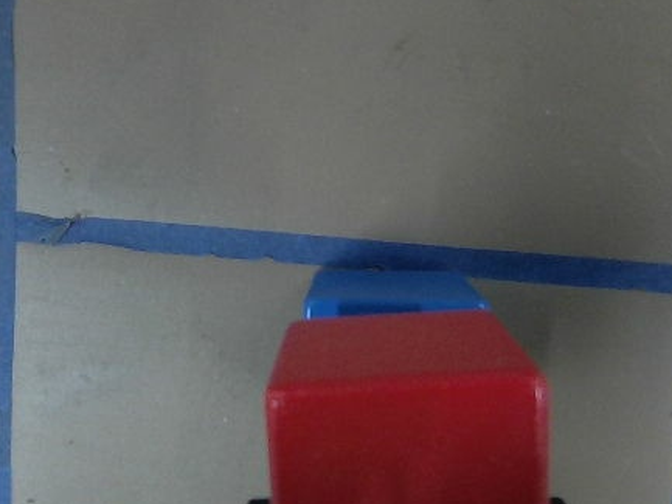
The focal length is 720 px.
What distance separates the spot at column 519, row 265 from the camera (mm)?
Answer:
235 mm
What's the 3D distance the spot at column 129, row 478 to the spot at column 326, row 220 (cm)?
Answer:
11.2 cm
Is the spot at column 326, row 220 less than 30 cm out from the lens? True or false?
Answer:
true
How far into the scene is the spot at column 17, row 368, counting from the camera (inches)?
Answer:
9.5 in
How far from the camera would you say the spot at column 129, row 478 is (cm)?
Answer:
24.6 cm
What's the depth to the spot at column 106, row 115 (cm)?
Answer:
23.1 cm
